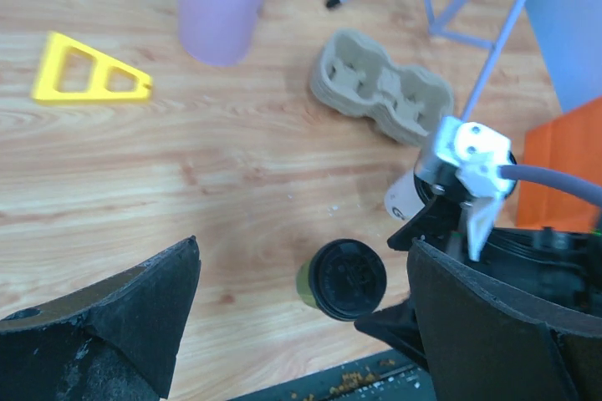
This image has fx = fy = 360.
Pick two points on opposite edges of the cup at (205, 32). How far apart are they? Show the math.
Physical size ≈ 10.1 cm
Endpoints: (179, 32), (252, 32)
Apparent size = 252 - 179 = 73 px
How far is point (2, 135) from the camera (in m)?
0.416
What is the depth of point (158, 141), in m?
0.474
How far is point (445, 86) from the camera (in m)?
0.548
